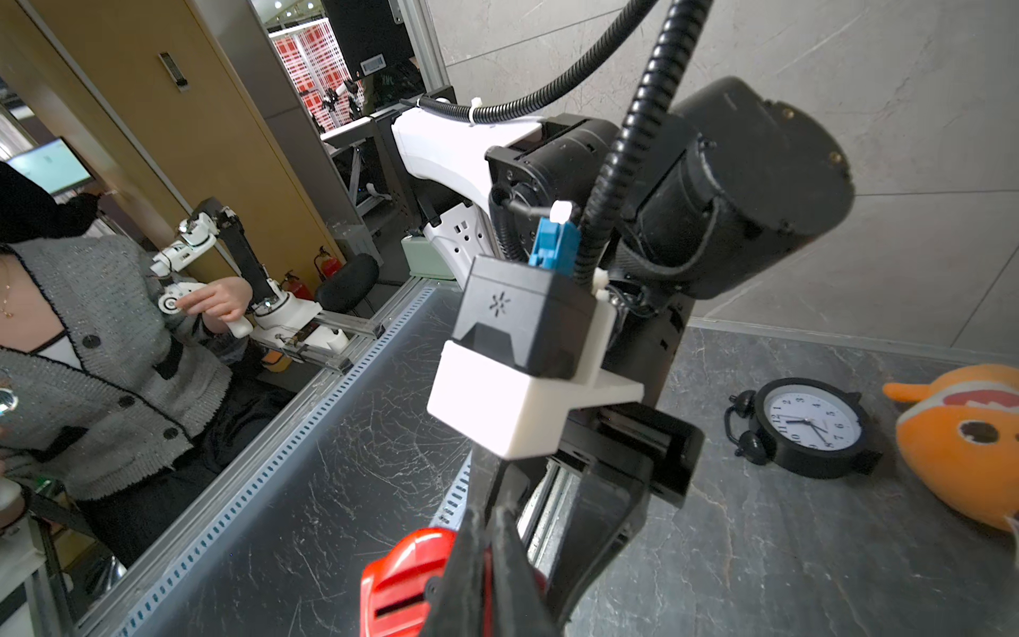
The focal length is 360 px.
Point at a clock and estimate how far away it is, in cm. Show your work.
Location: (808, 421)
Opposite edges: (793, 472), (817, 381)
Apparent size = sqrt((817 - 793)^2 + (472 - 381)^2) = 94 px
Physical size ≈ 11.0 cm
Distance = focal length * physical size / apparent size = 360 * 11.0 / 94 = 42.1 cm
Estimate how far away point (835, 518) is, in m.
0.372
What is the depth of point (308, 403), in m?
0.746
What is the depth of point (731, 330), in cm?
57.6
